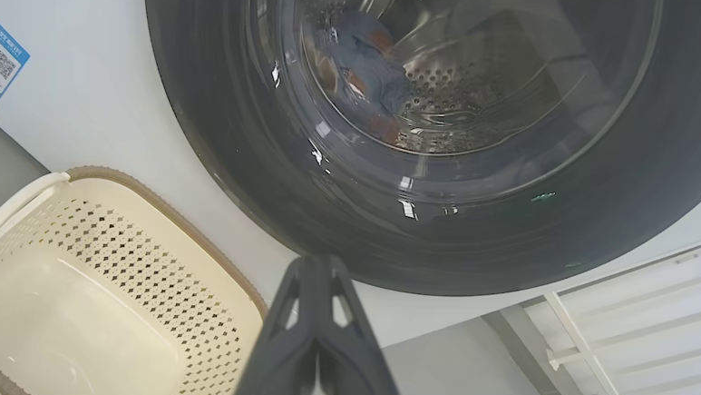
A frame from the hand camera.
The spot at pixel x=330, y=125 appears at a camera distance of 43 cm.
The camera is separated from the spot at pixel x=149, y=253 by 48 cm.
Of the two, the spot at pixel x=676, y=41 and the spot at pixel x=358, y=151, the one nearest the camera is the spot at pixel x=676, y=41.
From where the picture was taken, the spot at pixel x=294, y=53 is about 38 cm away.
